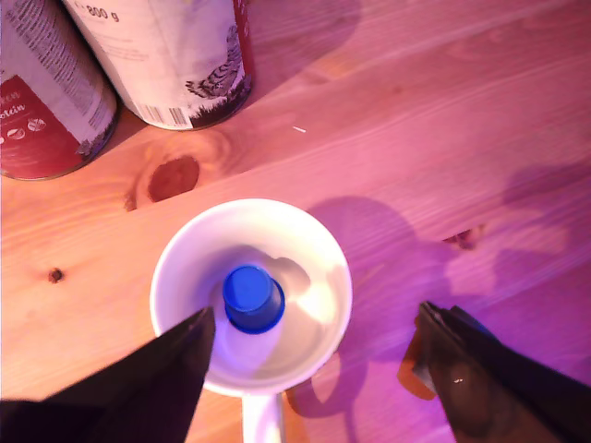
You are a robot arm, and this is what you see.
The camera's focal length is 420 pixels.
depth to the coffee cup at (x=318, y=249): 0.185m
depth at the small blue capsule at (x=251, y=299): 0.200m
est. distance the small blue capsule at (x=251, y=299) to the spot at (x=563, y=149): 0.238m
